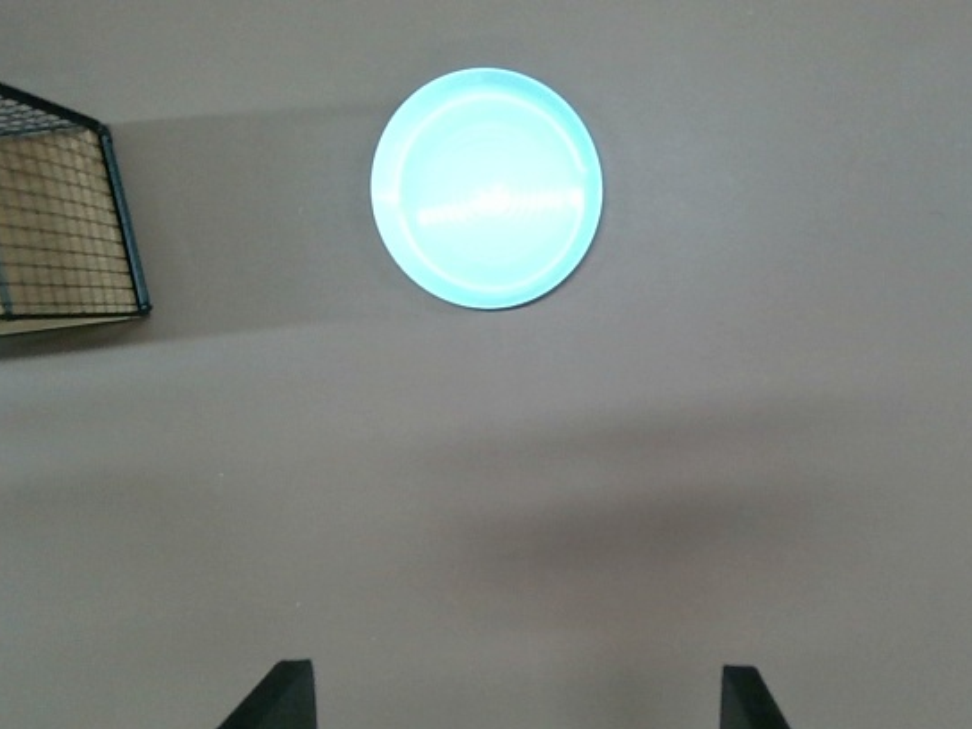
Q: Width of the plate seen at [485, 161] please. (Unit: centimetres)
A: 18.7
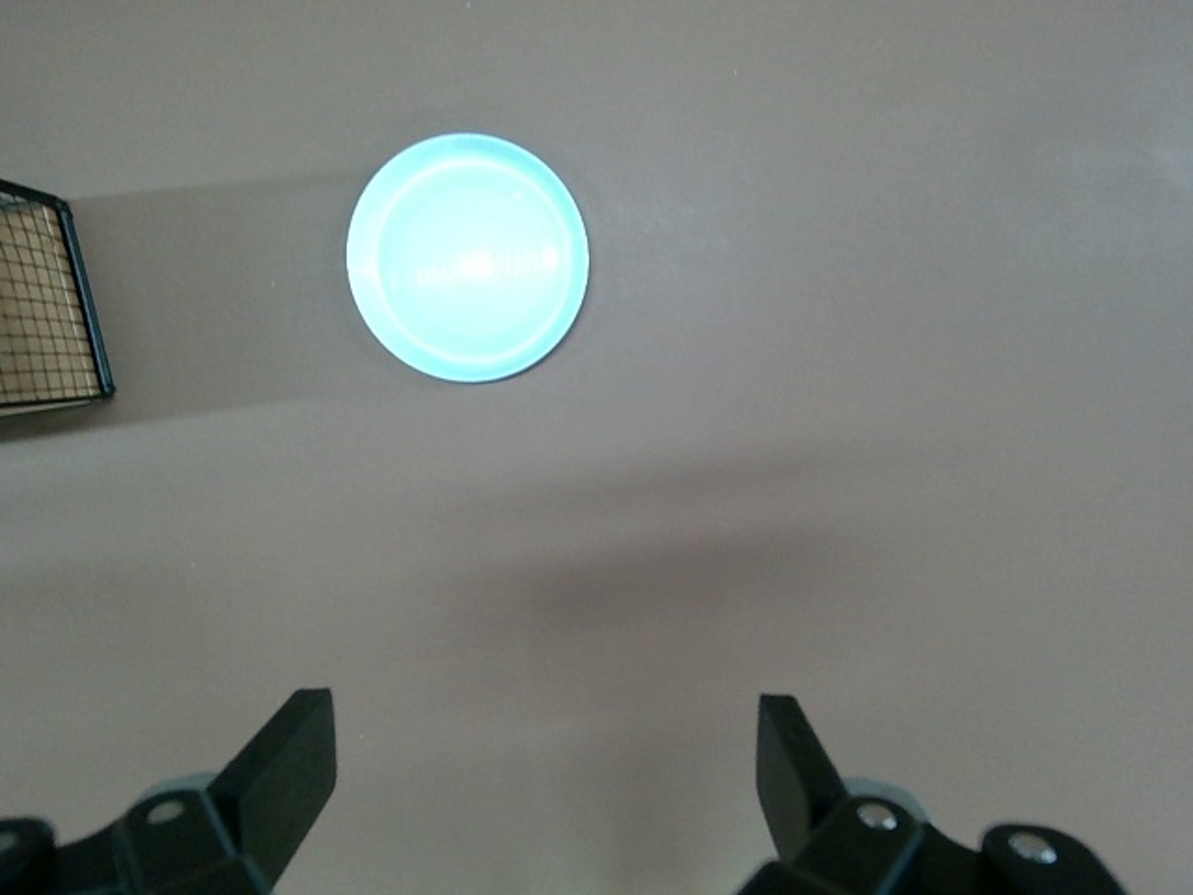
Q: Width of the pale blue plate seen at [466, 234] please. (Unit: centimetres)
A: 18.7
